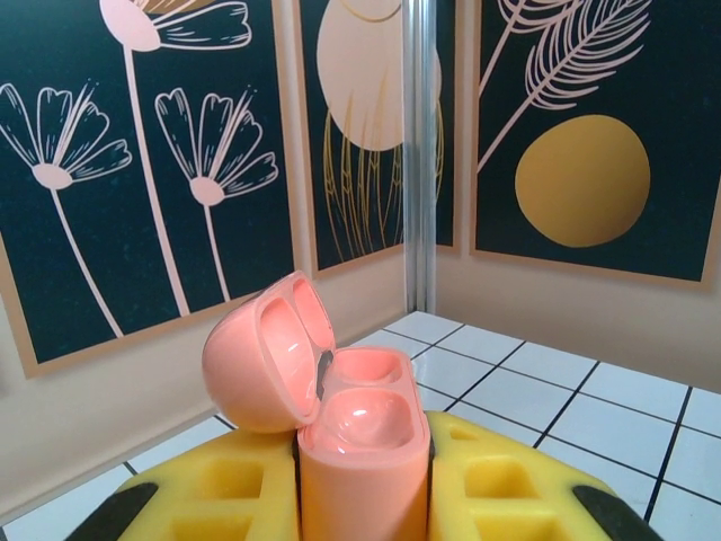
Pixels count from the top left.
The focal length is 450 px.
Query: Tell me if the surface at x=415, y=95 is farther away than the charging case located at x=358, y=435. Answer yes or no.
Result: Yes
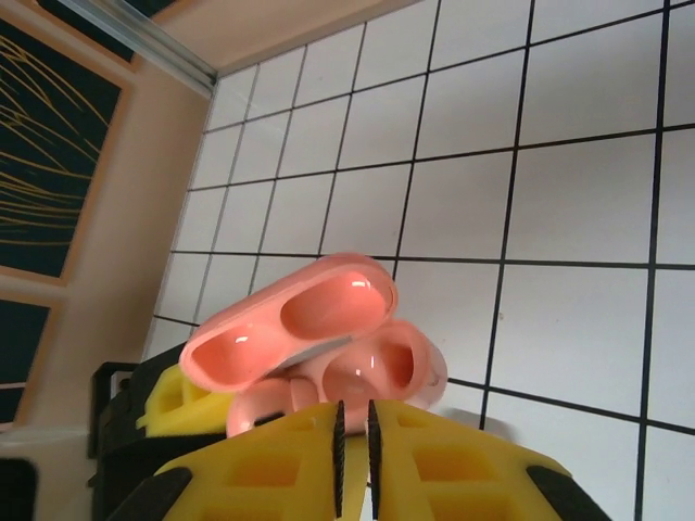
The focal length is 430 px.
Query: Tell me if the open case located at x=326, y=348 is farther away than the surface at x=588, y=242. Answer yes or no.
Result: No
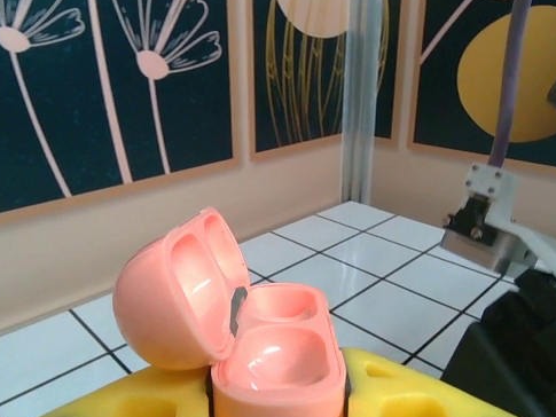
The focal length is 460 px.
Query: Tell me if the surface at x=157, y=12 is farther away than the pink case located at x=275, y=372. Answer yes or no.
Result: Yes
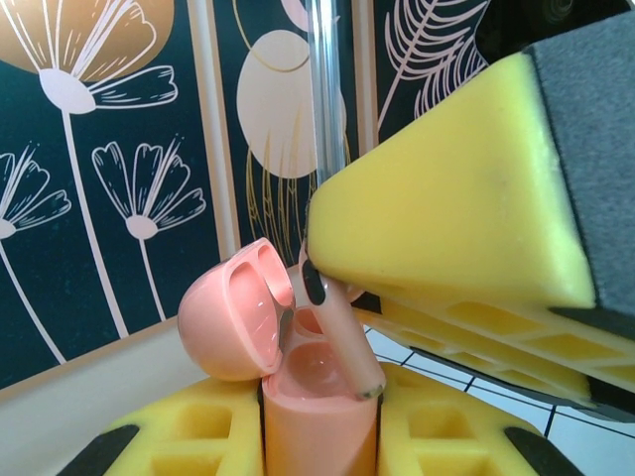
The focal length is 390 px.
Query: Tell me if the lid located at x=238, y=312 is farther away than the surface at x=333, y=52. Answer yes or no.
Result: No
